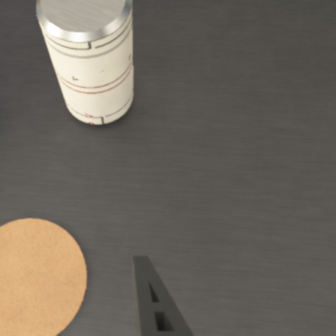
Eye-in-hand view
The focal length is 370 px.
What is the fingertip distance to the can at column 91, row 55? Looks like 18.5 centimeters.
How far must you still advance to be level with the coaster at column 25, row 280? 17.1 centimeters in the pointing direction.
